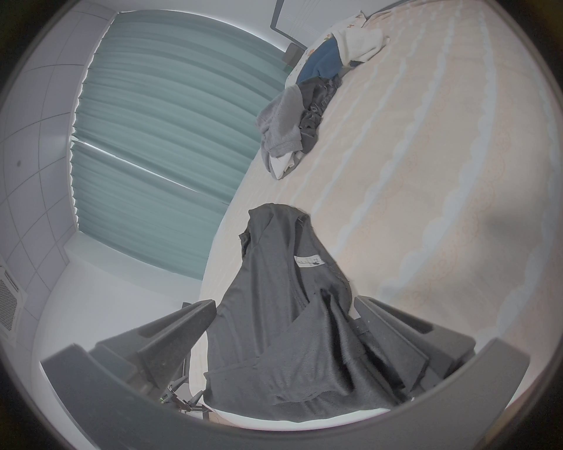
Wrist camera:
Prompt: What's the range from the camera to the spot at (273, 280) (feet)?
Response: 0.8

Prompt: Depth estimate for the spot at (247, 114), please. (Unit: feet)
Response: 4.1

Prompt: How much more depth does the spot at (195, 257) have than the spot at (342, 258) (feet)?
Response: 6.6

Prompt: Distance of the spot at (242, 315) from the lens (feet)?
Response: 1.0

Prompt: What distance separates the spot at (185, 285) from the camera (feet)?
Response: 7.2

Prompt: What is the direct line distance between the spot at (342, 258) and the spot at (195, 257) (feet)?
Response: 8.2

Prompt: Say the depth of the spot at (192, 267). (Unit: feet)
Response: 7.4

